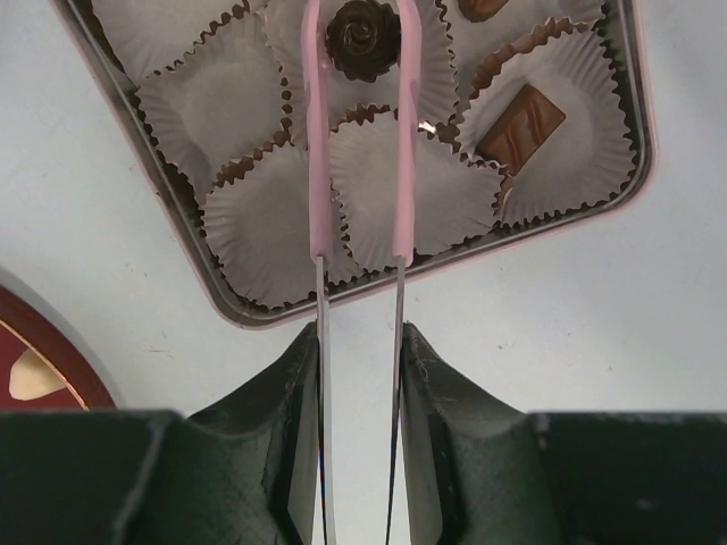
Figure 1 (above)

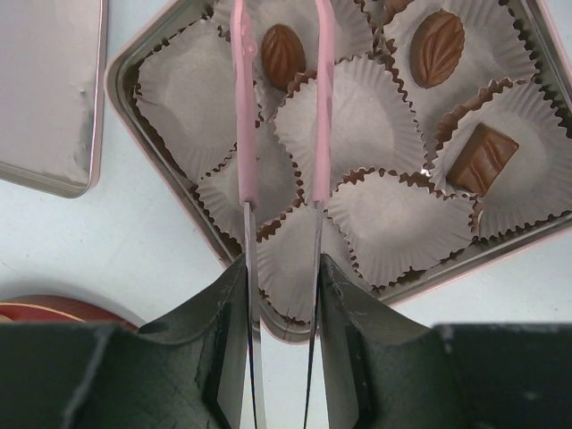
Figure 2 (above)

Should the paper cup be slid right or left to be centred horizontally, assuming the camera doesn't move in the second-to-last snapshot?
Right.
